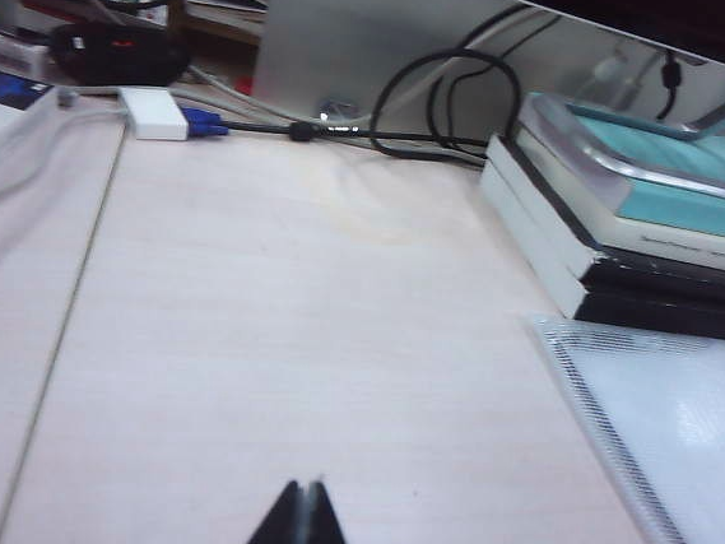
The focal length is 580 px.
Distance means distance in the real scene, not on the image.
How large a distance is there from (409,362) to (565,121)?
25.3 cm

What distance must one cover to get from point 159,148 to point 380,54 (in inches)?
8.83

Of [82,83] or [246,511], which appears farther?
[82,83]

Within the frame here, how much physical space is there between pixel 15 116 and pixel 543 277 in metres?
0.38

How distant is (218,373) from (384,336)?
0.10m

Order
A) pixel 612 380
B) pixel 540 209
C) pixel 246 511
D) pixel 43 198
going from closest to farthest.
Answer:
pixel 246 511 → pixel 43 198 → pixel 612 380 → pixel 540 209

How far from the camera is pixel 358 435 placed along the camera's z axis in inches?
10.90

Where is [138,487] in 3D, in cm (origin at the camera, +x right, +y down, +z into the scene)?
(-8.7, 8.3, 22.4)

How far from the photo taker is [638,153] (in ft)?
1.51

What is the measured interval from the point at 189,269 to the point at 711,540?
12.17 inches

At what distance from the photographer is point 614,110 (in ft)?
1.85

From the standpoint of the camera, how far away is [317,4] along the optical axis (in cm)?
50.2

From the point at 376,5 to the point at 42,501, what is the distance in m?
0.45

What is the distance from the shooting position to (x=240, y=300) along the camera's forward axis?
32.8cm

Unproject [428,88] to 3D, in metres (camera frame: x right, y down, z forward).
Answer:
(0.063, -0.175, 0.552)

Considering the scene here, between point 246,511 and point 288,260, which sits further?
point 288,260

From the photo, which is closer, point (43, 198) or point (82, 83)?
point (43, 198)

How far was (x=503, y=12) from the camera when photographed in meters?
0.51

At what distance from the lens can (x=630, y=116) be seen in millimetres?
526

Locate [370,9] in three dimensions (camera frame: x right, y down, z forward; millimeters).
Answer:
(7, -231, 510)

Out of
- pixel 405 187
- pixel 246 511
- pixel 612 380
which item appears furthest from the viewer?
pixel 405 187

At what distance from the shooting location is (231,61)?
589 mm

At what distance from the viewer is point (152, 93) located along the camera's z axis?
469mm
